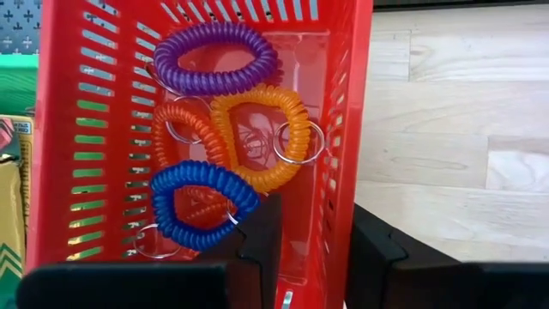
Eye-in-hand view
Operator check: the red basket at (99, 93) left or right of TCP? Left
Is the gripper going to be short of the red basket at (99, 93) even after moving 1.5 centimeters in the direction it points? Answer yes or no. Yes
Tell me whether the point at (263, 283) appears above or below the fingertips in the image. Below
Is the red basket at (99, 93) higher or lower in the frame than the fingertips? Higher
